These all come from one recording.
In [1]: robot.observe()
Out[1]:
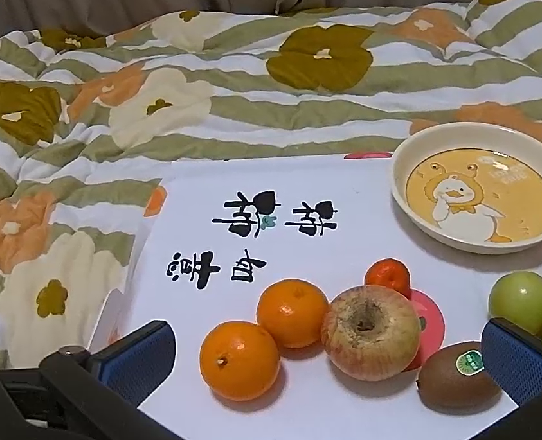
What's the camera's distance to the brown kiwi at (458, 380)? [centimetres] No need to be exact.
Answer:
~30 centimeters
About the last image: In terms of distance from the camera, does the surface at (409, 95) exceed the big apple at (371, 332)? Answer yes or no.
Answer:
Yes
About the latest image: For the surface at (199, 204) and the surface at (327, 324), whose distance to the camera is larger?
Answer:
The surface at (199, 204)
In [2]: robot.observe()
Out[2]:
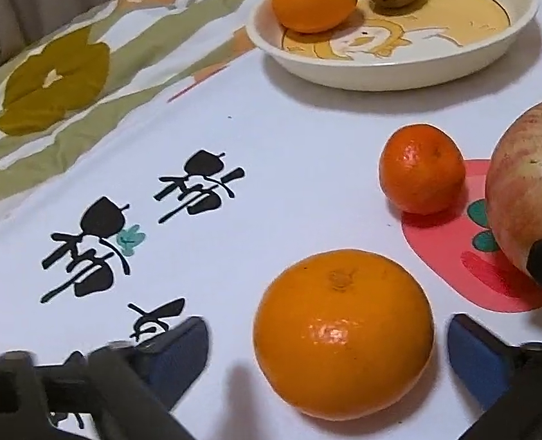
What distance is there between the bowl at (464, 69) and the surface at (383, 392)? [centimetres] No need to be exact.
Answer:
~18 centimeters
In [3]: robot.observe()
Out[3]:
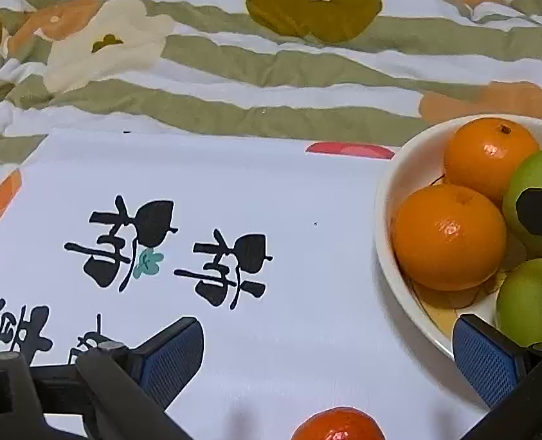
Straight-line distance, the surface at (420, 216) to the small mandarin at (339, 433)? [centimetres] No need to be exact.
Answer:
~11 centimeters
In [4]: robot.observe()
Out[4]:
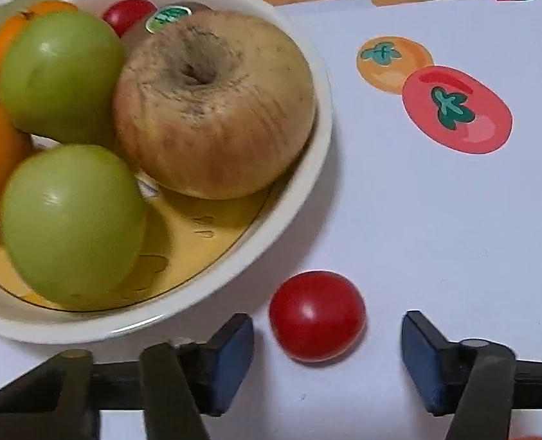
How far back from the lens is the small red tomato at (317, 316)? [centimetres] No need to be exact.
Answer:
~15 centimeters
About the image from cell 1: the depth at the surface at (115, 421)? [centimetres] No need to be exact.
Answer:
~7 centimeters
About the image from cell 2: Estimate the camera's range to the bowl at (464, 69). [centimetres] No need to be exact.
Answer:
~24 centimeters
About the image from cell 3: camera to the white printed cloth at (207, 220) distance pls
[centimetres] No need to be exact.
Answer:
~29 centimeters
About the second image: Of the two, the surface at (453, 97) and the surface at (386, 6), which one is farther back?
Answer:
The surface at (386, 6)
